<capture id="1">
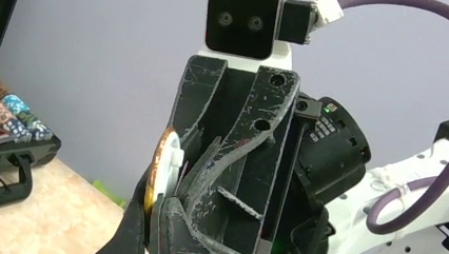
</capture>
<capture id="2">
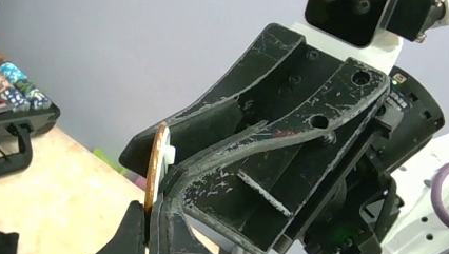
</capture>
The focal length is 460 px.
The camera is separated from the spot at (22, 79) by 72.0 cm.
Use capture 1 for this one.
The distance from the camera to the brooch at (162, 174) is 16.6 cm.
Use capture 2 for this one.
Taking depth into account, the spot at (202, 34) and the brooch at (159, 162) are 63.7 cm apart.
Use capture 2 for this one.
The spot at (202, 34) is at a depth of 77.1 cm.
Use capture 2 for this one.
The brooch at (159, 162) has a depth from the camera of 15.6 cm.
